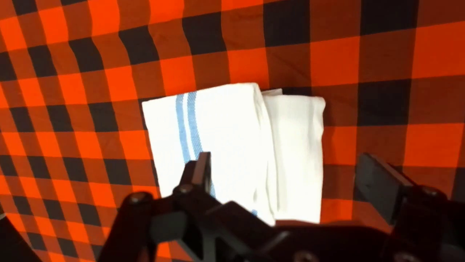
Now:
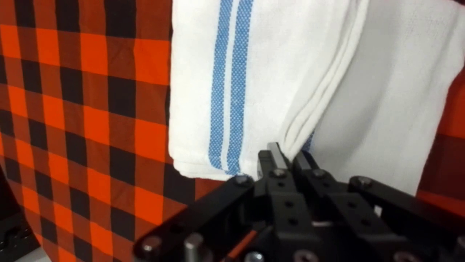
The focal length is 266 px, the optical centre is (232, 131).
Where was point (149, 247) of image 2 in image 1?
on the gripper
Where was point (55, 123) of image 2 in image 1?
[67, 199]
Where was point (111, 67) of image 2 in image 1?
[104, 152]
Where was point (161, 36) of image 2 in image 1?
[138, 127]
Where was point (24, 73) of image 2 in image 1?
[31, 165]
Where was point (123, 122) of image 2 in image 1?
[123, 190]
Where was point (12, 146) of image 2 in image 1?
[31, 223]
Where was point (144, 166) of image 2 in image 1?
hidden
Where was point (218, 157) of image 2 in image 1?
hidden
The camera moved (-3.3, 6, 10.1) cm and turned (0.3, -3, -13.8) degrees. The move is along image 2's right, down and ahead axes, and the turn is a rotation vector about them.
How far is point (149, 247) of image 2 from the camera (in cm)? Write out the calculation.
In image 1: it moves with the camera, so can't triangulate
Depth by eye ≈ 8.3 cm
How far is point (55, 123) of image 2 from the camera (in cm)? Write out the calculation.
In image 1: (67, 199)
Lens distortion: small
Without the rotation = (67, 199) rotated by (-0.3, 3, 13.8) degrees = (74, 160)
Parallax in y = 160 - 123 = 37 px
Pixels from centre = 160 - 131 = 29 px
Depth = (focal length * move down - pixels from centre * move ahead) / parallax = (266 * 6 - 29 * 10.1) / 37 = (1596 - 292.9) / 37 = 1303.1 / 37 = 35.2 cm
